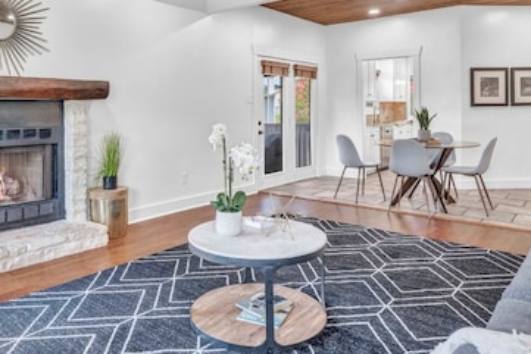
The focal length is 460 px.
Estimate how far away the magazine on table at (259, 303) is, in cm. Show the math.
Endpoints: (240, 300), (291, 310)
Physical size ≈ 29.2 cm
Size in pixels = √((291 − 240)² + (310 − 300)²) = 52 px
Depth = focal length × physical size ÷ size in pixels = 460 × 29.2 ÷ 52 = 258.3 cm
